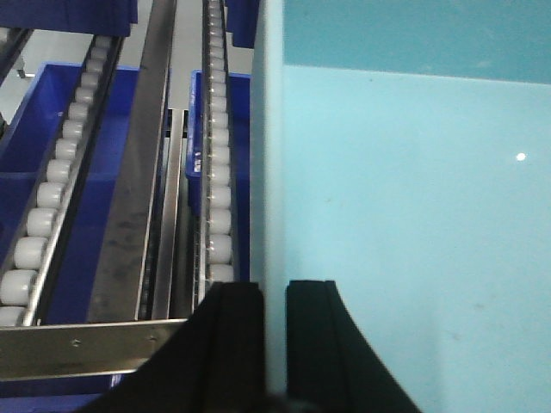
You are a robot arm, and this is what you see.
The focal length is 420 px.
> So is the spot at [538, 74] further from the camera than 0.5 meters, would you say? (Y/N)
N
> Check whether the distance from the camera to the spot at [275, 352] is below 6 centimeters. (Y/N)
N
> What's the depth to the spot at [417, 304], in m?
around 0.194 meters
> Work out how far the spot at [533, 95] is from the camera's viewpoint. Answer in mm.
around 231 millimeters
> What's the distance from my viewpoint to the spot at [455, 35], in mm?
around 216 millimeters
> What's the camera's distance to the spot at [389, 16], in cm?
around 20.8 centimeters
